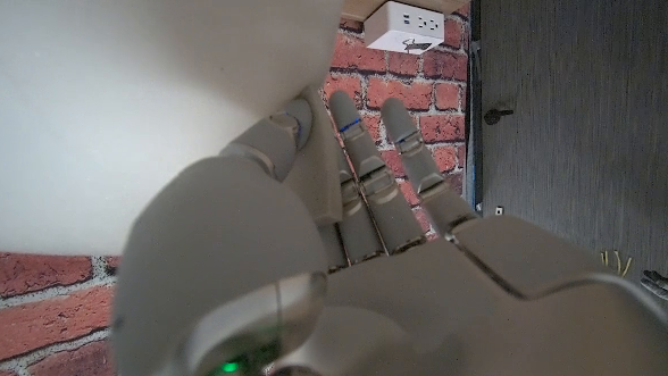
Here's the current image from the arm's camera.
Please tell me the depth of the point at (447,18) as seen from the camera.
61.2 centimetres.

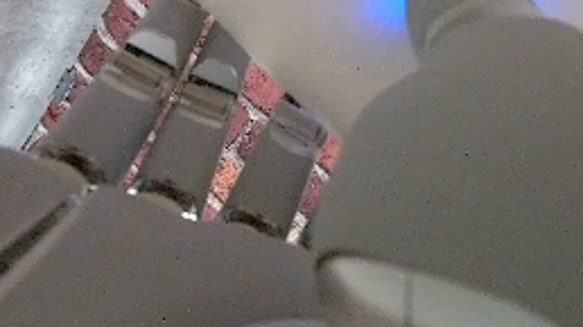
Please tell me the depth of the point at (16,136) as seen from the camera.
87.0 centimetres.

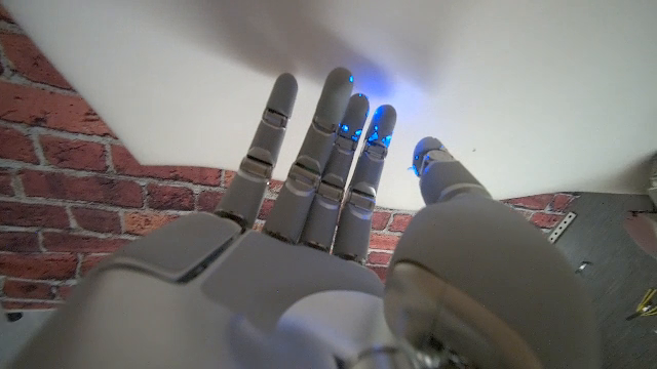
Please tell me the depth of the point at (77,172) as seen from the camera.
43.3 centimetres.

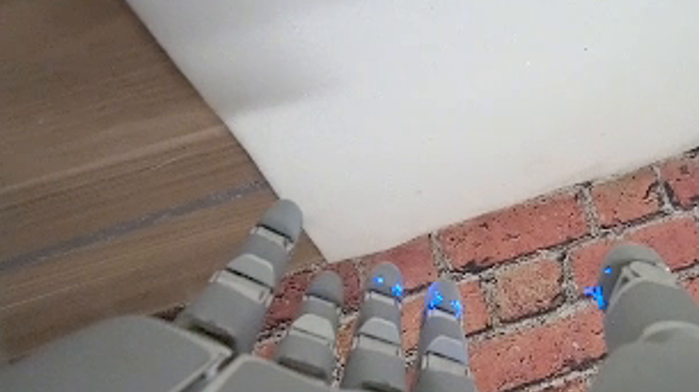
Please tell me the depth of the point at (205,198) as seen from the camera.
37.8 centimetres.

